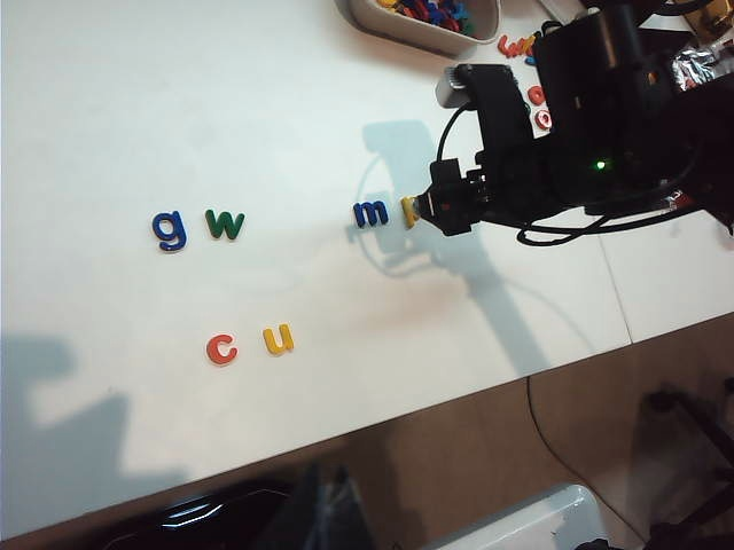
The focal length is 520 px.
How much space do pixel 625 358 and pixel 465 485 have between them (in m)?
0.753

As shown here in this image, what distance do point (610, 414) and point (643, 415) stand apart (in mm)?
152

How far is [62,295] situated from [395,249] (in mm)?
290

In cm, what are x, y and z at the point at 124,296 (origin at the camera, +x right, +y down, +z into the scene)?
(-19.7, 1.6, 40.9)

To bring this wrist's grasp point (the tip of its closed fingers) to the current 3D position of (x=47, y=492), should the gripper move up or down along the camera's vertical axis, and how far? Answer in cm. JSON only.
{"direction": "down", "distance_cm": 11.1}

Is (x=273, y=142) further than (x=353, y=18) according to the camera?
No

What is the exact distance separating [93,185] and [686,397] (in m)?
1.931

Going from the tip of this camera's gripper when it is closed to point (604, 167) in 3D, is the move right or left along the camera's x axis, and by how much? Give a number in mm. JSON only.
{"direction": "right", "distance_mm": 150}

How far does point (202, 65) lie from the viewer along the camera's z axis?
483 millimetres

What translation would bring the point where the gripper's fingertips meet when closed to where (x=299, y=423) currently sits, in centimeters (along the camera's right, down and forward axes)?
(-5.6, 8.7, 34.9)

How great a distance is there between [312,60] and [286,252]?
211mm

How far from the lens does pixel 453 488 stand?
1.361 meters

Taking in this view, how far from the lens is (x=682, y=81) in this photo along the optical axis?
803mm

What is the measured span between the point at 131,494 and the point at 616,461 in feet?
5.252

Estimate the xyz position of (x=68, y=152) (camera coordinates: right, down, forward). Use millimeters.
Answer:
(-245, -98, 416)

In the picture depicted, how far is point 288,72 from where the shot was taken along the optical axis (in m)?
0.521

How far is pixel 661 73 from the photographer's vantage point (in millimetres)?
302

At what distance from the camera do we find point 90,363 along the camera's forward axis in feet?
1.275

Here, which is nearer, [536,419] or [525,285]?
[525,285]

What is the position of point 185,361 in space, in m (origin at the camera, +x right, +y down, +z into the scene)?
(-0.153, 0.068, 0.417)

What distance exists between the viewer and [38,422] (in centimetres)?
36.6

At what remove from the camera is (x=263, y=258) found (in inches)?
18.31

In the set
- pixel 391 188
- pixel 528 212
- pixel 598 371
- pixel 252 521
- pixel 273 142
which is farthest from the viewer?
pixel 598 371

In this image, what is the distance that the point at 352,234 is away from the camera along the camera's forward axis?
51.0 centimetres

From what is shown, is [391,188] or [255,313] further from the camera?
[391,188]

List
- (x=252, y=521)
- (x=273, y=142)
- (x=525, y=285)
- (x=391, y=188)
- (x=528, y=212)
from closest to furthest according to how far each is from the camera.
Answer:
(x=528, y=212) → (x=273, y=142) → (x=391, y=188) → (x=525, y=285) → (x=252, y=521)

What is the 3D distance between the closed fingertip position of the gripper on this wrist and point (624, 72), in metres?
0.295
